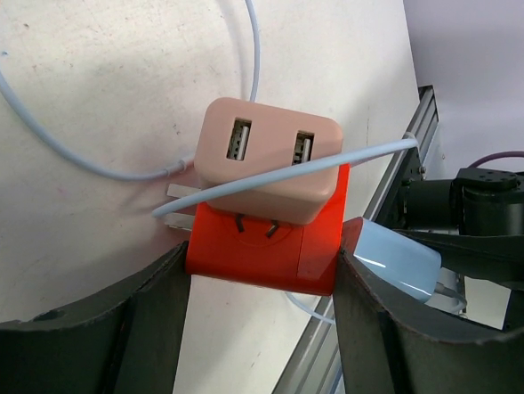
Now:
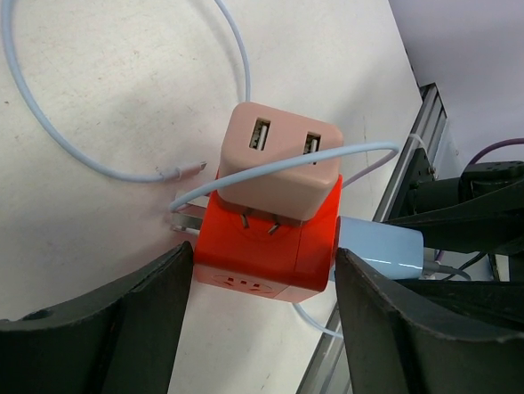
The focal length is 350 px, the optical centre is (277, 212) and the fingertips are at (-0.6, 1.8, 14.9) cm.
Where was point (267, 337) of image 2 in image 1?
[259, 316]
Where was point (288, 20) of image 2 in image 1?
out of view
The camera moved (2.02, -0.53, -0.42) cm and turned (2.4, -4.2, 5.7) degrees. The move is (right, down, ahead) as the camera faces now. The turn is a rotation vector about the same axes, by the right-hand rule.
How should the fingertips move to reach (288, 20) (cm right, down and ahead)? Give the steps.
Same point in image 1: out of view, so can't triangulate
Depth ≈ 29.1 cm
Right of the camera ≈ 1.0 cm
Down from the camera ≈ -16.1 cm
Offset = (right, down, depth) − fingertips = (1.0, -16.1, 29.1) − (-0.6, 1.8, 14.9) = (1.6, -17.9, 14.2) cm
Between the fingers? no
